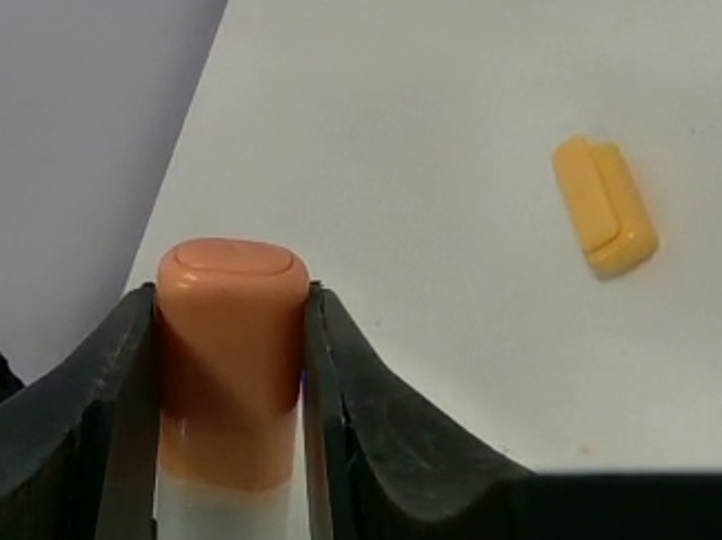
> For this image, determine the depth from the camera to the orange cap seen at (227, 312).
The depth is 13.2 cm.
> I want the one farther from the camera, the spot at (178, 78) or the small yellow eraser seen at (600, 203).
The spot at (178, 78) is further away.
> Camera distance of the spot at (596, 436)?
28.6 cm.
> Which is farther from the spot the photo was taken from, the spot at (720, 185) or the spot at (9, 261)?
I think the spot at (9, 261).
